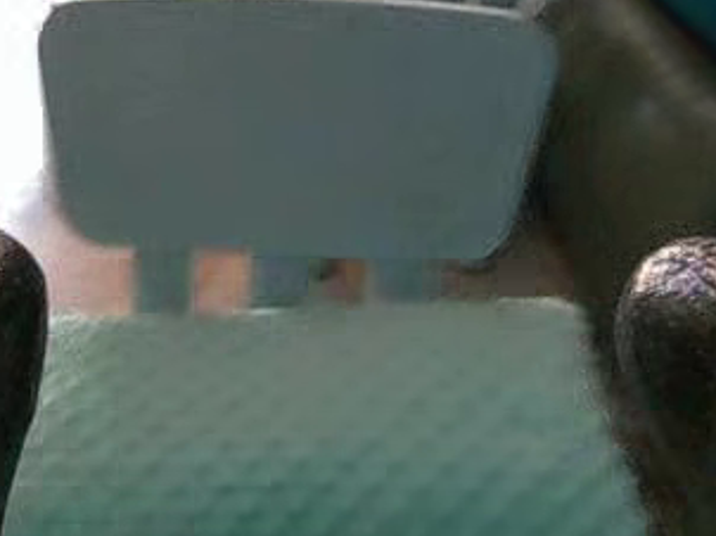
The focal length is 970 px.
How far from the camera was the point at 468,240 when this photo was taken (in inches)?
30.35

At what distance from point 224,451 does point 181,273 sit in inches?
8.52

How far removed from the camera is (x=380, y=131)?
0.724m

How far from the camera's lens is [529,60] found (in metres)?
0.714

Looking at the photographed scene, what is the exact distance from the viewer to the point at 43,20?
67.0 cm

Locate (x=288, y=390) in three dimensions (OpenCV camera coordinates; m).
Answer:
(-0.046, 0.079, 0.630)

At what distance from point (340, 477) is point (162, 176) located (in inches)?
10.94

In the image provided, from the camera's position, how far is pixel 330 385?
0.634 meters

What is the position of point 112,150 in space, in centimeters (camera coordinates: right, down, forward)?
(-18.5, -8.9, 71.2)

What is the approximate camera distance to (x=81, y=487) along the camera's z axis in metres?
0.573

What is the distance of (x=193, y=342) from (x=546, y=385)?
0.242 metres

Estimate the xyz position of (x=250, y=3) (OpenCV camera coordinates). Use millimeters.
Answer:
(-77, -190, 677)

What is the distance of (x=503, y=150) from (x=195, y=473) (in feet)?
1.113

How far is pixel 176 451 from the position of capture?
23.19 inches

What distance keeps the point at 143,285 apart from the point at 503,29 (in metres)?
0.343

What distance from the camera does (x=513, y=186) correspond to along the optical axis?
0.755 meters

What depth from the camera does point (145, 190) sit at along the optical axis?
28.67 inches
